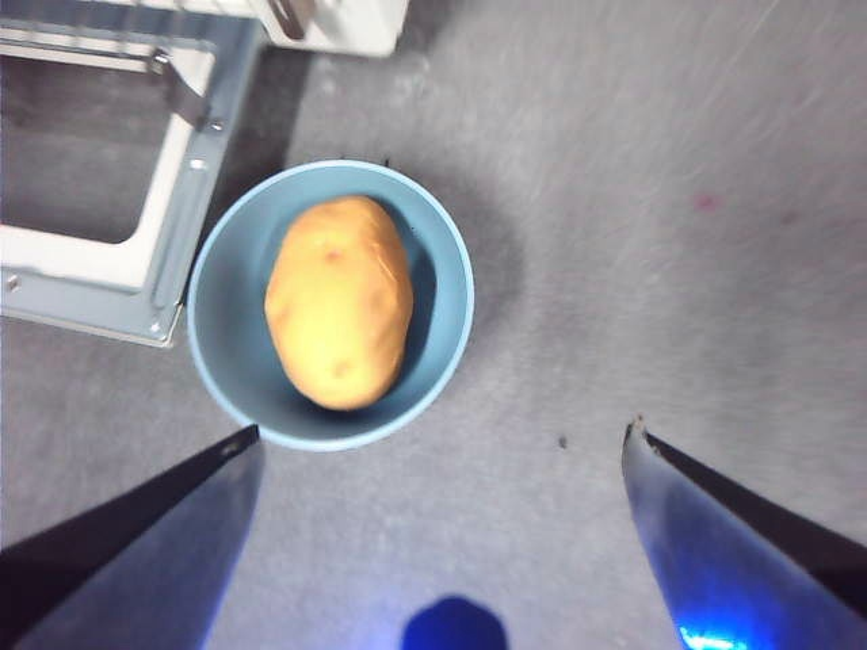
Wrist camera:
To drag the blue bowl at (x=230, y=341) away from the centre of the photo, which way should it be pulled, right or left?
left
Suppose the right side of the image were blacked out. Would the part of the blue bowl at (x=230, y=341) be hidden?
no
